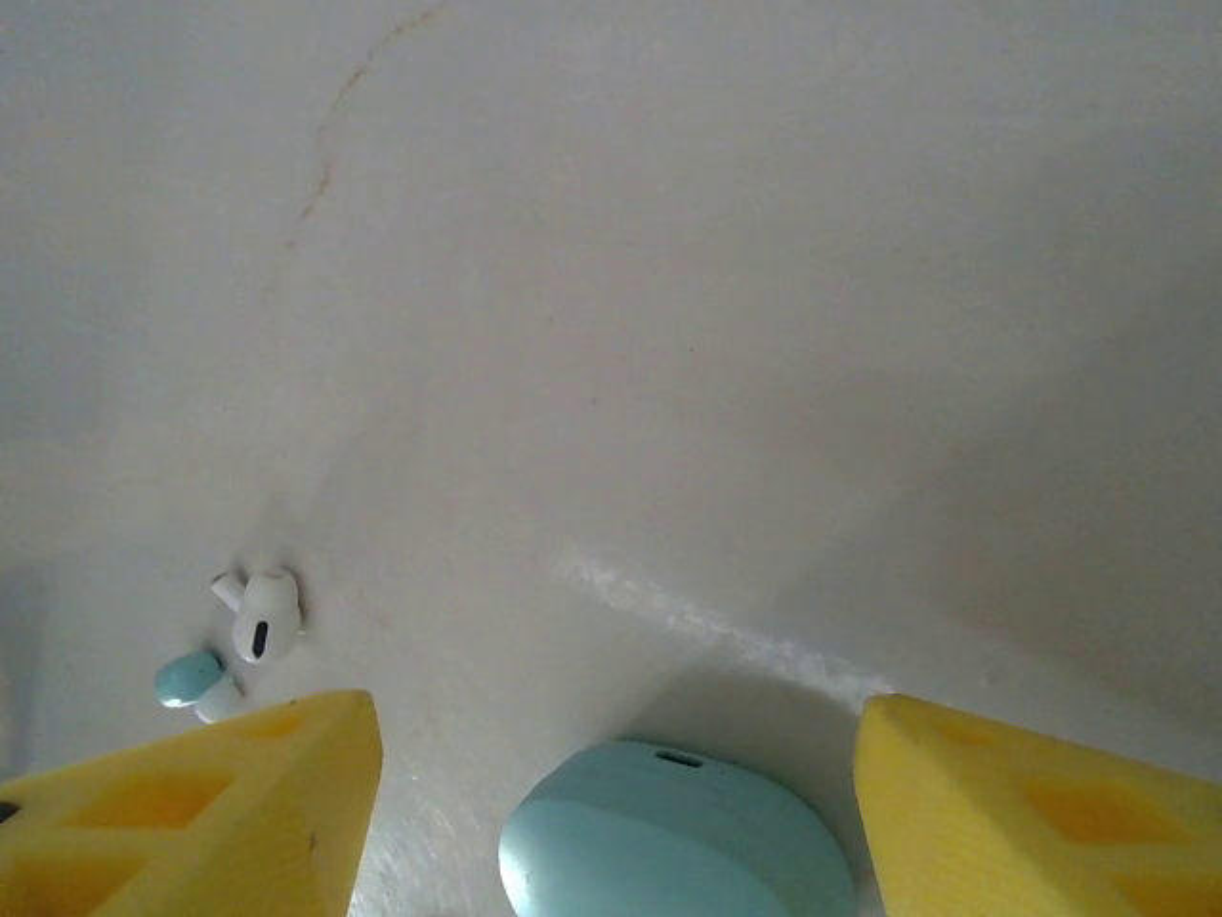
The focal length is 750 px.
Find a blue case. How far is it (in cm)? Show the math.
Pixel: (642, 830)
Opposite edges: (505, 829), (825, 829)
Apparent size = 825 − 505 = 320 px
Physical size ≈ 5.4 cm
Distance = focal length × physical size ÷ apparent size = 750 × 5.4 ÷ 320 = 12.7 cm
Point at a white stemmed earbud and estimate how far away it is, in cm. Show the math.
Pixel: (264, 606)
Opposite edges: (253, 576), (264, 661)
Apparent size = √((264 − 253)² + (661 − 576)²) = 86 px
Physical size ≈ 2.1 cm
Distance = focal length × physical size ÷ apparent size = 750 × 2.1 ÷ 86 = 18.3 cm
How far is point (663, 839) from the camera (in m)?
0.11
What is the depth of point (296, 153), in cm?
15.1
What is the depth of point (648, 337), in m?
0.12
